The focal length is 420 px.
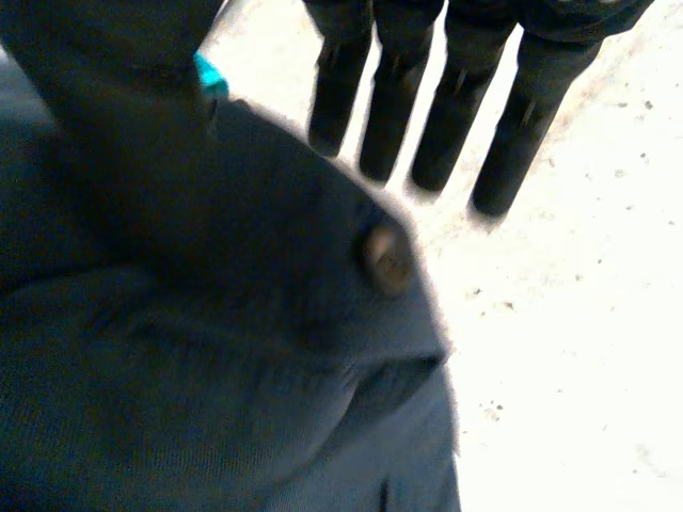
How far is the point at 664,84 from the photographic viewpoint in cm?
44.8

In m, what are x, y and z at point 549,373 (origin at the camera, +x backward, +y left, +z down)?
(-0.463, -0.234, 0.135)

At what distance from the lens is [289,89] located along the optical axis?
0.68 meters

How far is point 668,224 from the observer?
1.414ft

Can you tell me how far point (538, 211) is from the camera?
48.9 centimetres

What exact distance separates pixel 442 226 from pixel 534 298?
0.14 metres

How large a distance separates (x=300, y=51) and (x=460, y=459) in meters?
0.63

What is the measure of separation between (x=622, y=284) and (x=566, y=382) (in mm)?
121

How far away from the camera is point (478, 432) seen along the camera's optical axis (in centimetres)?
48.9

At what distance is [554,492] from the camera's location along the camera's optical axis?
44.6 cm

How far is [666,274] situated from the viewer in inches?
16.77

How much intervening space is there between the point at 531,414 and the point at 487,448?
66 mm

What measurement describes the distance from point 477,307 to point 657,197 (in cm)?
22.0

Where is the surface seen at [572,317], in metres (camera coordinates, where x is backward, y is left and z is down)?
(-0.460, -0.258, 0.071)

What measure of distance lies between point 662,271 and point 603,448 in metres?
0.19

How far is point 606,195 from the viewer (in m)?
0.46

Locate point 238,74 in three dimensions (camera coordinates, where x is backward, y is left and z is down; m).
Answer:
(-0.736, 0.174, -0.314)

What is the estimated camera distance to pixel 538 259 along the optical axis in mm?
483
